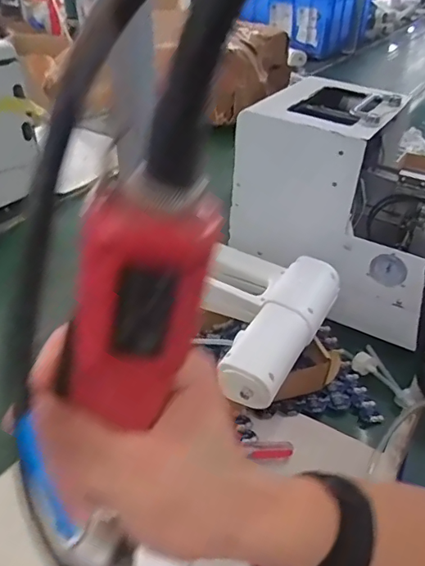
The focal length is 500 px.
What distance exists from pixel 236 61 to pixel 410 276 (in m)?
0.917

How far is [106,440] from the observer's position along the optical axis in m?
0.180

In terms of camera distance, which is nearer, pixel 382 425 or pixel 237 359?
pixel 237 359

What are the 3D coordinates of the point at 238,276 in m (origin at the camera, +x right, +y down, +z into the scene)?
(0.035, -0.008, 0.655)

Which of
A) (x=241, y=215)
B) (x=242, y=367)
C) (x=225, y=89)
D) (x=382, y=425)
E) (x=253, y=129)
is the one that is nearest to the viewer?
(x=242, y=367)

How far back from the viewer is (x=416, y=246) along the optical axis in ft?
2.176

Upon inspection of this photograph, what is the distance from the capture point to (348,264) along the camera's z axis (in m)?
0.663

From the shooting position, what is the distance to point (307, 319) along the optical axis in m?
0.560

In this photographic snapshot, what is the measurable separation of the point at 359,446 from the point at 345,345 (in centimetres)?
17.2

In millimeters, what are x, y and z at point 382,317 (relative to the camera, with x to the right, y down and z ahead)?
(234, 47, 679)

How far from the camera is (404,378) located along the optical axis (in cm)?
70.3

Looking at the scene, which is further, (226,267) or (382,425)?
(226,267)

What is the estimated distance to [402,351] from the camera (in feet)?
2.269

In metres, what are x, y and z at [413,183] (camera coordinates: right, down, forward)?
(0.267, -0.133, 0.660)

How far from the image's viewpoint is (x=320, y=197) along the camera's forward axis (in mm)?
643

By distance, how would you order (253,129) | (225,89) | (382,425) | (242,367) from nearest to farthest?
(242,367)
(382,425)
(253,129)
(225,89)

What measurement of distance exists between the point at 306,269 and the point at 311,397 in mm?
161

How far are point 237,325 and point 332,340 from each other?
0.141 m

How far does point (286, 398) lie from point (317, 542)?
14.99 inches

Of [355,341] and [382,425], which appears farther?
[355,341]

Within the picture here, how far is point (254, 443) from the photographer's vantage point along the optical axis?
1.783 ft

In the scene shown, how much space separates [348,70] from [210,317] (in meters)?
2.426

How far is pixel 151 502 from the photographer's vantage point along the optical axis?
182 millimetres
